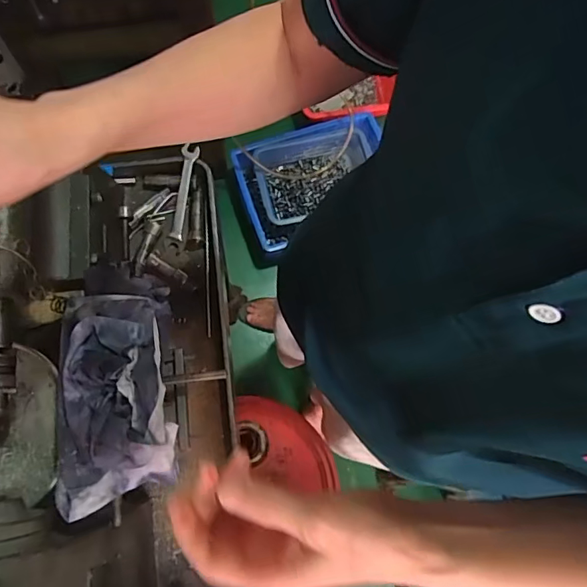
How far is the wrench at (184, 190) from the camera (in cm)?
65.8
